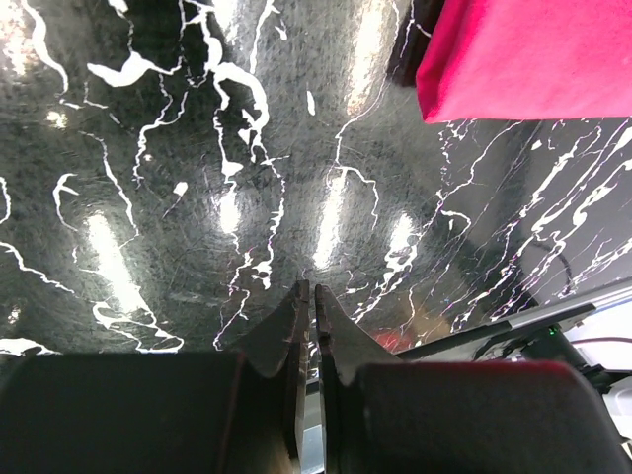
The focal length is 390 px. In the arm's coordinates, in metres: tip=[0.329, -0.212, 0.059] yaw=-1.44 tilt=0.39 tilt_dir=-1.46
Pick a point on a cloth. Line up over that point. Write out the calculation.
Cloth: pixel (518, 59)
Spot straight below the gripper: (274, 209)
Offset right in the image ≈ 0.091 m
Offset up in the image ≈ 0.064 m
Image right, in the arm's axes = (cos(yaw), sin(yaw)) = (cos(-1.44), sin(-1.44)) = (0.130, -0.991)
Image up, in the arm's axes = (-sin(yaw), cos(yaw)) = (0.991, 0.130)
Move = offset right × image right + offset up × image up = 0.091 × (0.130, -0.991) + 0.064 × (0.991, 0.130) = (0.075, -0.082) m
New position = tip + move = (0.329, -0.212) + (0.075, -0.082) = (0.404, -0.294) m
Length of the move = √(0.075² + (-0.082)²) = 0.111 m
Lined up to begin with (within 0.02 m)? 0.111 ≥ 0.02, so no
